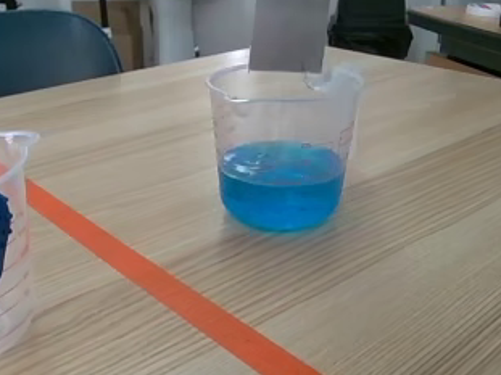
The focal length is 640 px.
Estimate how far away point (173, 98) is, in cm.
66.3
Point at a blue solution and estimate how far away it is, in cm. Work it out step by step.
Location: (279, 185)
Edge pixels: (221, 185), (342, 185)
Apparent size = 342 − 221 = 121 px
True size ≈ 7.3 cm
Depth = focal length × true size ÷ apparent size = 640 × 7.3 ÷ 121 = 38.6 cm
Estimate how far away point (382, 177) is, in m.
0.47
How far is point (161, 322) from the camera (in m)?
0.31
